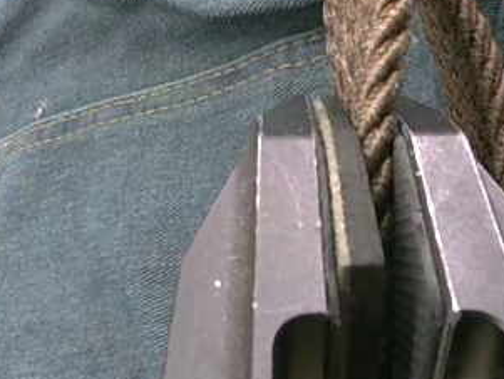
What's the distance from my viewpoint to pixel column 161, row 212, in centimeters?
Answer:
It's 19.2cm away.
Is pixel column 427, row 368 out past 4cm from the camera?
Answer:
Yep.
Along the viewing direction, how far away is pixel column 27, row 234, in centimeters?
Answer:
It's roughly 22.1cm from the lens.
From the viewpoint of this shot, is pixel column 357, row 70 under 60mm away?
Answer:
Nope.
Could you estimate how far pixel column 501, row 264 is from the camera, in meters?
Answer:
Depth: 0.063m.
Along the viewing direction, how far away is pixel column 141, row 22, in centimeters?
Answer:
Roughly 21.3cm.
